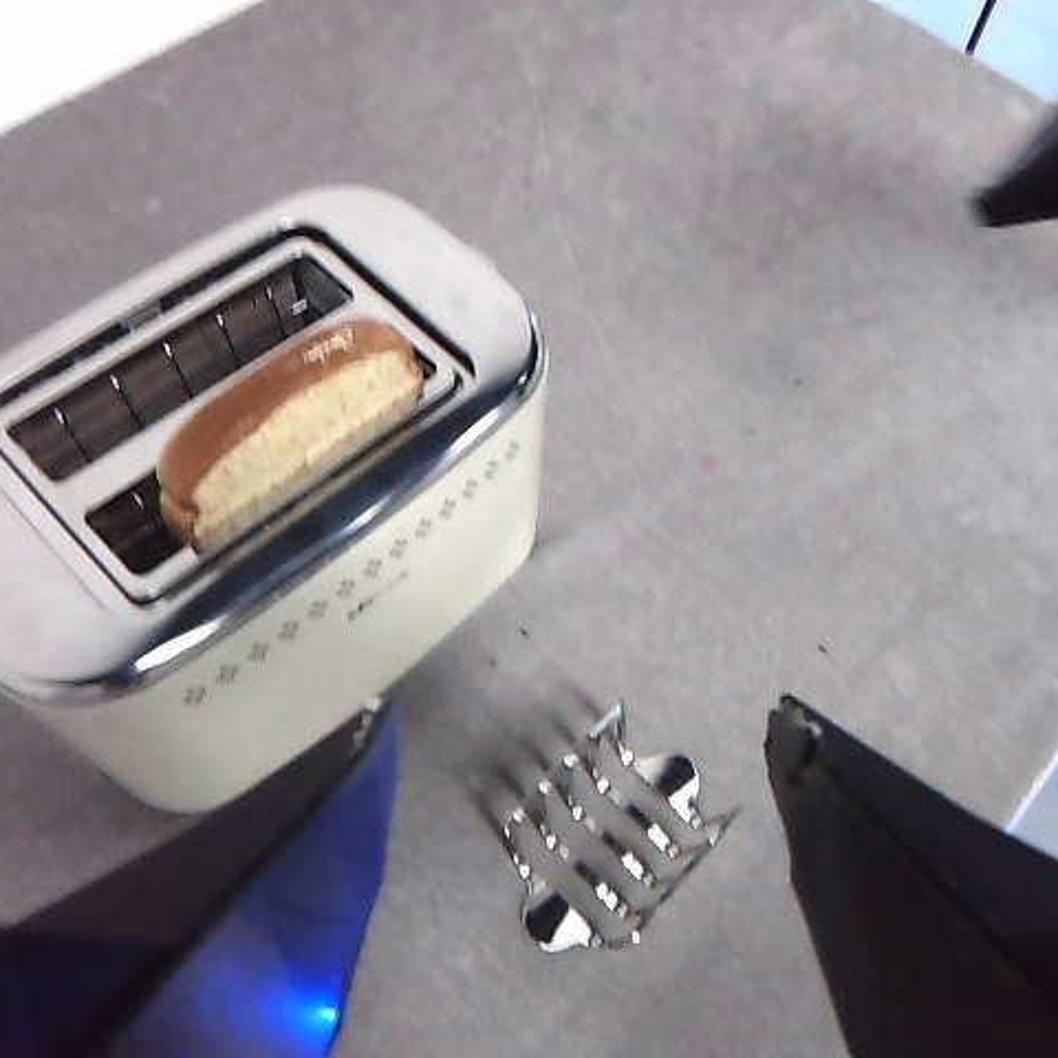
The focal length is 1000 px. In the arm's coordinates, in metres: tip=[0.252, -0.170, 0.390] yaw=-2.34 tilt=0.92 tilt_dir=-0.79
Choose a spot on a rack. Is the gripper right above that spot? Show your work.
Rack: pixel (602, 856)
Where the gripper would land: (558, 1033)
Error right in the image ≈ 0.021 m
Error up in the image ≈ 0.077 m
Image right, in the arm's axes = (cos(yaw), sin(yaw)) = (cos(-2.34), sin(-2.34)) = (-0.696, -0.718)
Image up, in the arm's axes = (-sin(yaw), cos(yaw)) = (0.718, -0.696)
Move = error right * image right + error up * image up = 0.021 * (-0.696, -0.718) + 0.077 * (0.718, -0.696) = (0.041, -0.069) m
Goal = tip + move = (0.252, -0.170) + (0.041, -0.069) = (0.293, -0.239) m
Distance to move = sqrt(0.041^2 + (-0.069)^2) = 0.080 m
Lined up (within 0.02 m)? 0.080 >= 0.02, so no
